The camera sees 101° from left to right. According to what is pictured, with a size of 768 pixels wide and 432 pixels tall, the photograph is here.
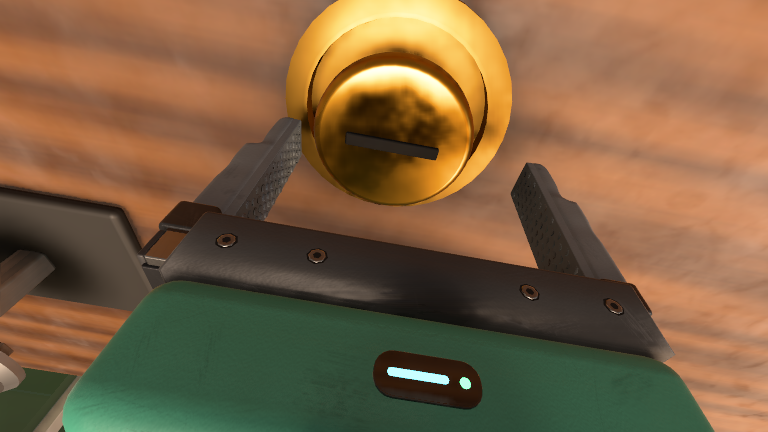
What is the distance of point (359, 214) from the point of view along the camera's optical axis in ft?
0.75

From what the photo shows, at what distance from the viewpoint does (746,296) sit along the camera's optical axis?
0.25 meters

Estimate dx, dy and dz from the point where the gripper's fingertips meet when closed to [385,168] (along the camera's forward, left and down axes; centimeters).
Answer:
(-0.3, 1.3, 0.6)

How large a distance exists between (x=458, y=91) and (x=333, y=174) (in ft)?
0.23

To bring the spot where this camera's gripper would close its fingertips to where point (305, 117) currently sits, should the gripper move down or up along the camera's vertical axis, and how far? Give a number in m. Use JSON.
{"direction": "up", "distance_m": 0.025}

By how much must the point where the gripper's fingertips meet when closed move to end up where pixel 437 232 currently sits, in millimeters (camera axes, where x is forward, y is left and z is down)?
(72, -25, 41)

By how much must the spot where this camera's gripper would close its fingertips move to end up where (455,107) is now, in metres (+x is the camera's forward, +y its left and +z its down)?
(-0.025, -0.017, -0.017)

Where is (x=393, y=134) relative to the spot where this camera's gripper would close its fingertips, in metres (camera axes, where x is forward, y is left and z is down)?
(-0.015, 0.009, -0.008)

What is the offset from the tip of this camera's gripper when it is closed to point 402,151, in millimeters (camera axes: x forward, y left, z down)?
(-12, 5, -1)

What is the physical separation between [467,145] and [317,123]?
0.07m

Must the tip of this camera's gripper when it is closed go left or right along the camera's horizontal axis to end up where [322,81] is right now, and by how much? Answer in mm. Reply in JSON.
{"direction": "left", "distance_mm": 47}

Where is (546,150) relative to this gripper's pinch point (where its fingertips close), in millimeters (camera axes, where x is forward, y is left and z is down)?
(24, -81, -9)

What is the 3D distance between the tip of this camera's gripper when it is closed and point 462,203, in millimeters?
70

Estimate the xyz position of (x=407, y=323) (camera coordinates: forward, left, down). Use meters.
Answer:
(0.064, -0.005, 0.021)

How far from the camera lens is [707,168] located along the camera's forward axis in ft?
0.60

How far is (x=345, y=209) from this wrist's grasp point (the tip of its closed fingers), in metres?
0.08

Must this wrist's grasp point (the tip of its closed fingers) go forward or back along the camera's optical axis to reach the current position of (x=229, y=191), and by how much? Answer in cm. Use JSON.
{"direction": "back", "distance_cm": 5.8}

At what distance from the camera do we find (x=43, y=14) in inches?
6.38

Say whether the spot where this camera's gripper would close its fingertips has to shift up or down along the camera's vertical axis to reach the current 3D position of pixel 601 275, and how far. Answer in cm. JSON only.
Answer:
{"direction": "down", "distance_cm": 4.8}

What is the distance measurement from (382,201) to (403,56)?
0.07 meters
